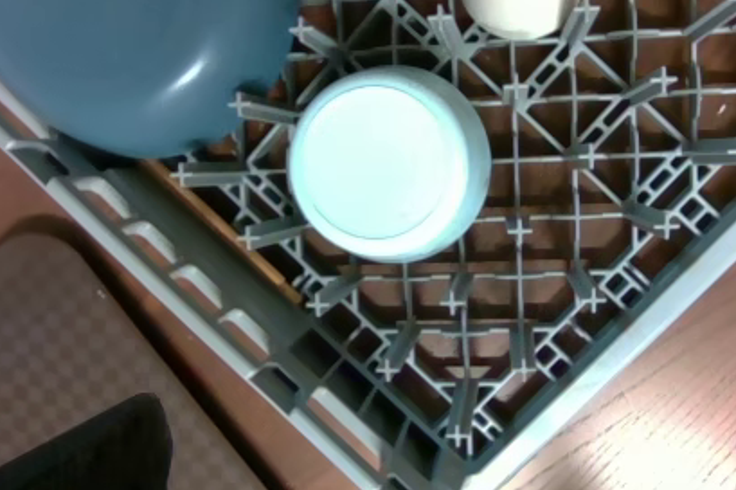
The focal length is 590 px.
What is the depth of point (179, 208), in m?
0.395
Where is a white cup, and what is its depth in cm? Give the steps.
Location: (389, 159)
Opposite edges: (290, 164), (490, 164)
Size in the image = 490 - 290 = 200 px
Physical size ≈ 10.9 cm
Depth = focal length * physical size / size in the image = 590 * 10.9 / 200 = 32.2 cm
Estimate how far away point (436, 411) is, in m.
0.415
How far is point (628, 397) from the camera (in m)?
0.407
